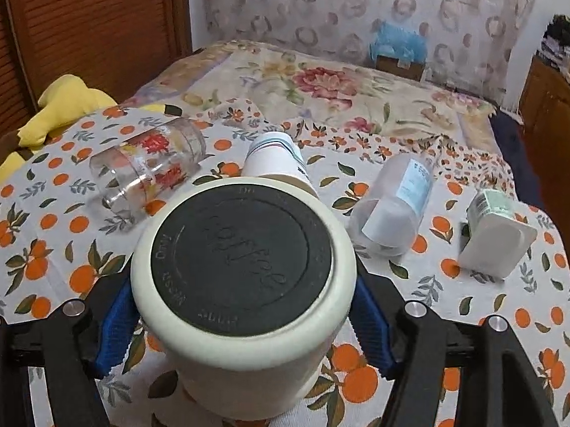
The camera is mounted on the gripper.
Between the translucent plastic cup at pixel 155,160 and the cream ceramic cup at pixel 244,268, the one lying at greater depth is the translucent plastic cup.
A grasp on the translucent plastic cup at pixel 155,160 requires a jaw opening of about 5.7 centimetres.
